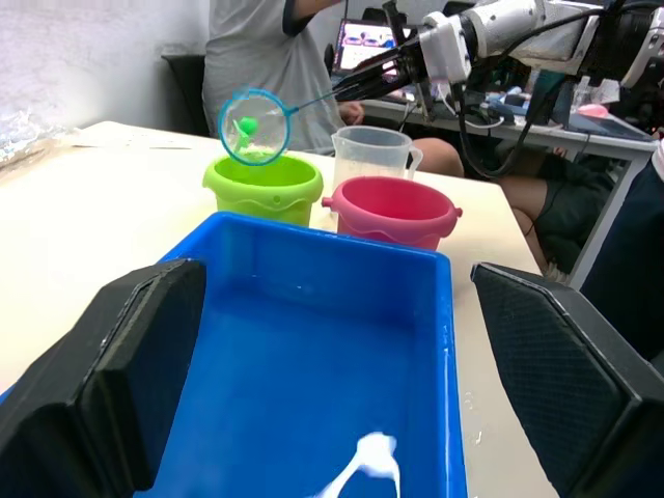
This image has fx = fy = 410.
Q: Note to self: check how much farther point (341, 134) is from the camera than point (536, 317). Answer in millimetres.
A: ~470 millimeters
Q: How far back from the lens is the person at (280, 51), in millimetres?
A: ~959 millimeters
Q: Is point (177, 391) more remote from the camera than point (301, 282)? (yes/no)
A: no
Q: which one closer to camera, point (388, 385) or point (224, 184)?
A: point (388, 385)
